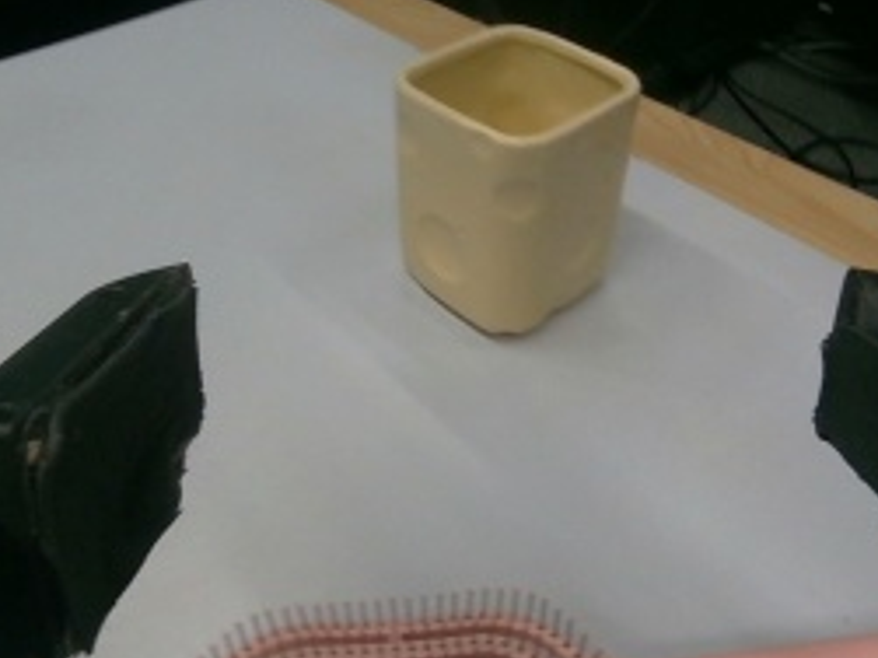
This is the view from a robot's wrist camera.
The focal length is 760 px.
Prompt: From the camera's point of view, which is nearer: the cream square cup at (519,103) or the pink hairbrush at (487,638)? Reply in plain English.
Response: Depth-wise, of the cream square cup at (519,103) and the pink hairbrush at (487,638), the nearer is the pink hairbrush.

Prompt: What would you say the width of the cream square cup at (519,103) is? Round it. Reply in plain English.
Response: The span of the cream square cup at (519,103) from edge to edge is 0.10m.

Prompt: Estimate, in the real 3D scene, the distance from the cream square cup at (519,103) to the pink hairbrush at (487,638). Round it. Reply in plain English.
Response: A straight line from the cream square cup at (519,103) to the pink hairbrush at (487,638) would be 0.23m long.

